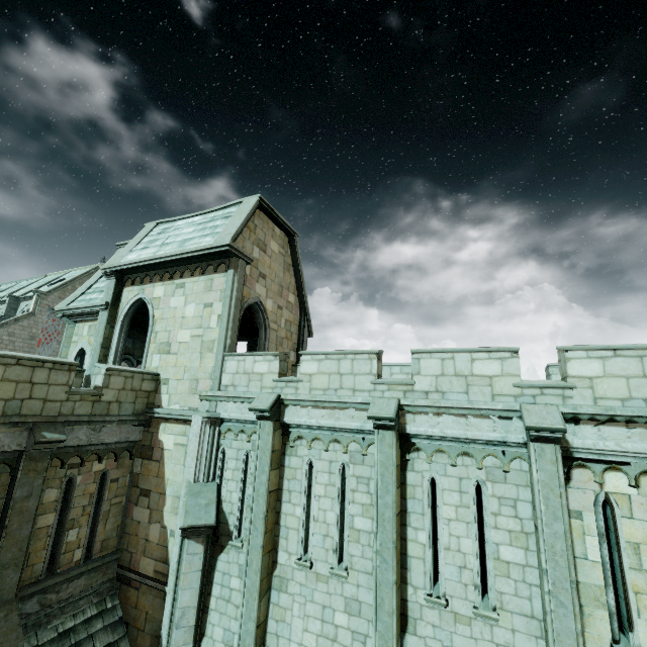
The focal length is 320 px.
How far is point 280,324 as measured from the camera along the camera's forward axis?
14.6m

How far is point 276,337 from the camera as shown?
14.3 m

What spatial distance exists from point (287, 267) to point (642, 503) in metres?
13.6

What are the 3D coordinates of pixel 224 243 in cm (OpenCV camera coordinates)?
(-336, -274, 1102)

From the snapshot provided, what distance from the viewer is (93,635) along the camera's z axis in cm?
886

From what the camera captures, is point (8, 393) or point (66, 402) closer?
point (8, 393)

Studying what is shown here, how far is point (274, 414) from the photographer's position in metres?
9.07

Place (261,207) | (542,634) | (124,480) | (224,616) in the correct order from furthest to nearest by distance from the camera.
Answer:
1. (261,207)
2. (124,480)
3. (224,616)
4. (542,634)

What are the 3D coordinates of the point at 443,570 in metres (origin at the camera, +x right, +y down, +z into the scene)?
(2.62, 5.40, 7.06)

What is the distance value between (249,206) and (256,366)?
6.41 metres

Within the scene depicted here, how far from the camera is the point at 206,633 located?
875 centimetres

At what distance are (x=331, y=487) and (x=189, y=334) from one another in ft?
23.4

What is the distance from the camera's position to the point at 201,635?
346 inches

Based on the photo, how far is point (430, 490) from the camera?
758cm

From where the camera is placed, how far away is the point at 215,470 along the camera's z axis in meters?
10.0

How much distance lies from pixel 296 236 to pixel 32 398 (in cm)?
1141

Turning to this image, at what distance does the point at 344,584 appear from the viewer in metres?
7.79

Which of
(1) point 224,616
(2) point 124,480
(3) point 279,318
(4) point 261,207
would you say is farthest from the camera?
(3) point 279,318

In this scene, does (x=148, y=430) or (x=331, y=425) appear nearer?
(x=331, y=425)

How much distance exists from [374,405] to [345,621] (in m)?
5.03

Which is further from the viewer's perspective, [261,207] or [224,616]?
[261,207]

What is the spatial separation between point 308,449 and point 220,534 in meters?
3.77

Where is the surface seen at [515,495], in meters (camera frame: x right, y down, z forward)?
(4.07, 3.67, 6.88)
